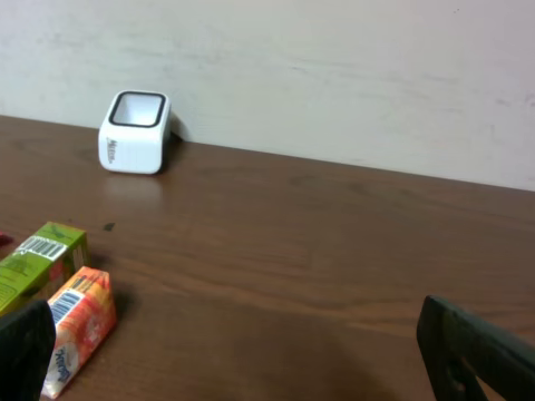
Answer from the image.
<question>How far off are the gripper fingertips from the white scanner in cm? Round it.</question>
<answer>43 cm</answer>
<question>On which side, left or right, of the fingers is the orange carton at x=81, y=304?</question>
<answer>left</answer>
<question>Forward gap along the approach axis between gripper tips and the orange carton in cm? Round it.</question>
<answer>12 cm</answer>
